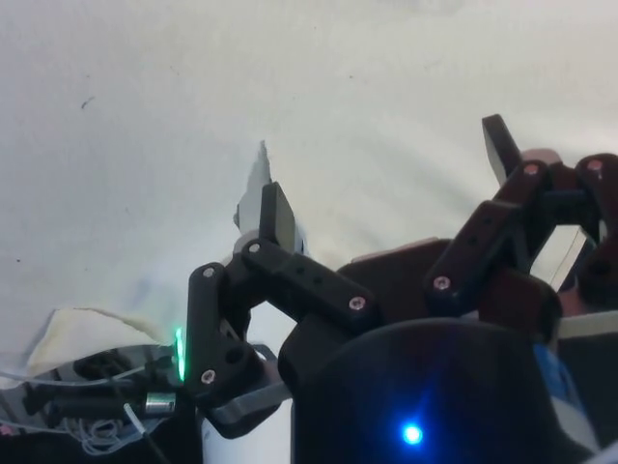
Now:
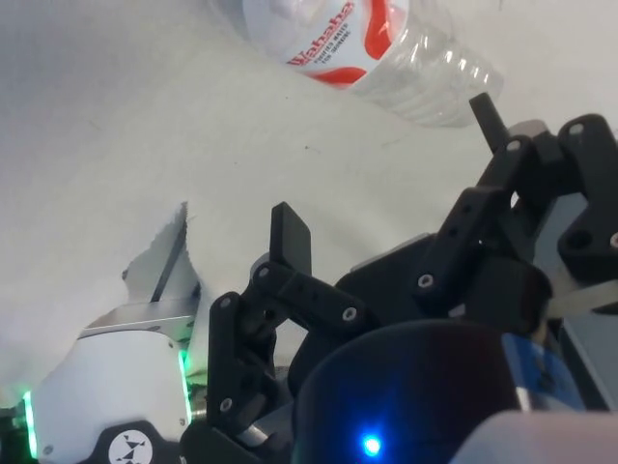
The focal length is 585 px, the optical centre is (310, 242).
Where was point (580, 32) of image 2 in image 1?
out of view
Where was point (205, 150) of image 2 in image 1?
[263, 86]
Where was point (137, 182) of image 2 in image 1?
[219, 122]
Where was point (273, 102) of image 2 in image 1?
[305, 33]
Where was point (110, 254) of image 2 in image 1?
[218, 197]
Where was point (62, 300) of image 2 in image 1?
[192, 244]
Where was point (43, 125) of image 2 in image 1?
[140, 73]
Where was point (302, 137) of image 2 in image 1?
[343, 66]
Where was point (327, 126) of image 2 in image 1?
[362, 52]
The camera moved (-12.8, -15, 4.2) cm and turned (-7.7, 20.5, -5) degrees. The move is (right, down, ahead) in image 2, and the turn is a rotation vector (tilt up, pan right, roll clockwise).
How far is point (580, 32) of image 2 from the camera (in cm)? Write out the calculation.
Match in image 1: out of view, so can't triangulate
Depth by eye ≈ 43.0 cm
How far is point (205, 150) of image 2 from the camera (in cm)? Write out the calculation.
Match in image 1: (263, 86)
Lens distortion: small
Without the rotation = (263, 86) rotated by (7.7, -20.5, 5) degrees = (48, -37)
Parallax in y = -37 - 150 = -187 px
Pixels from centre = -37 - 242 = -279 px
Depth = (focal length × move down - pixels from centre × move ahead) / parallax = (585 × (-15) - (-279) × 4.2) / (-187) = (-8775 - (-1171.8)) / (-187) = -7603.2 / (-187) = 40.7 cm
